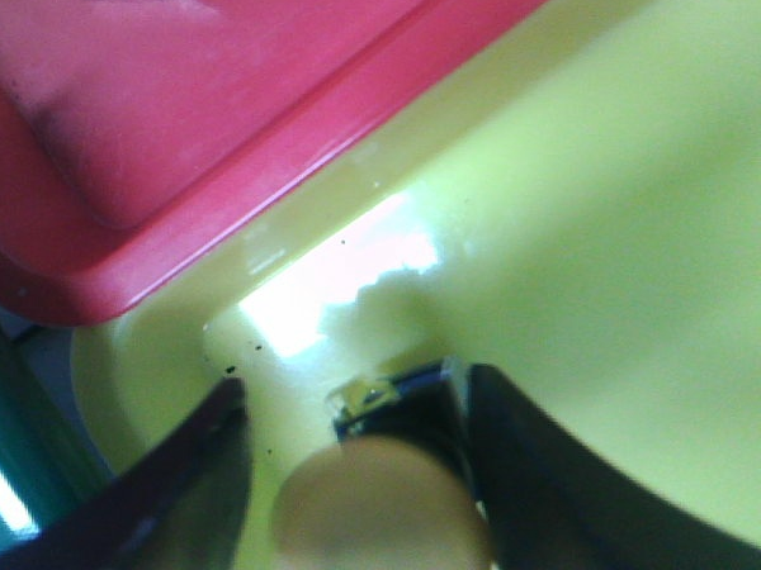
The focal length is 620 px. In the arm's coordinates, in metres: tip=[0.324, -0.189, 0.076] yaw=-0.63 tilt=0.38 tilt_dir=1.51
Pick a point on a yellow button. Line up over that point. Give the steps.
Yellow button: pixel (382, 507)
Going straight down, the gripper lands at: (367, 422)
Error right in the picture ≈ 0.006 m
Error up in the picture ≈ -0.008 m
Picture right, in the arm's axes = (cos(yaw), sin(yaw)) = (cos(-0.63), sin(-0.63)) = (0.808, -0.589)
Picture up, in the arm's axes = (-sin(yaw), cos(yaw)) = (0.589, 0.808)
Move = error right × picture right + error up × picture up = 0.006 × (0.808, -0.589) + (-0.008) × (0.589, 0.808) = (0.000, -0.010) m
Goal = tip + move = (0.324, -0.189) + (0.000, -0.010) = (0.324, -0.199) m
Length of the move = √(0.000² + (-0.010)²) = 0.010 m
Lined up before moving (within 0.02 m)? 0.010 < 0.02, so yes
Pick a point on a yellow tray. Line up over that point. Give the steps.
Yellow tray: pixel (582, 190)
Going straight down, the gripper lands at: (367, 422)
Error right in the picture ≈ 0.046 m
Error up in the picture ≈ 0.044 m
Picture right, in the arm's axes = (cos(yaw), sin(yaw)) = (cos(-0.63), sin(-0.63)) = (0.808, -0.589)
Picture up, in the arm's axes = (-sin(yaw), cos(yaw)) = (0.589, 0.808)
Move = error right × picture right + error up × picture up = 0.046 × (0.808, -0.589) + 0.044 × (0.589, 0.808) = (0.063, 0.008) m
Goal = tip + move = (0.324, -0.189) + (0.063, 0.008) = (0.387, -0.181) m
Length of the move = √(0.063² + 0.008²) = 0.064 m
Lined up before moving (within 0.02 m)? 0.064 ≥ 0.02, so no
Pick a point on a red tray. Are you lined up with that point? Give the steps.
Red tray: pixel (228, 89)
Going straight down, the gripper lands at: (367, 422)
Error right in the picture ≈ -0.050 m
Error up in the picture ≈ 0.077 m
Picture right, in the arm's axes = (cos(yaw), sin(yaw)) = (cos(-0.63), sin(-0.63)) = (0.808, -0.589)
Picture up, in the arm's axes = (-sin(yaw), cos(yaw)) = (0.589, 0.808)
Move = error right × picture right + error up × picture up = -0.050 × (0.808, -0.589) + 0.077 × (0.589, 0.808) = (0.005, 0.092) m
Goal = tip + move = (0.324, -0.189) + (0.005, 0.092) = (0.329, -0.097) m
Length of the move = √(0.005² + 0.092²) = 0.092 m
Lined up (within 0.02 m)? 0.092 ≥ 0.02, so no
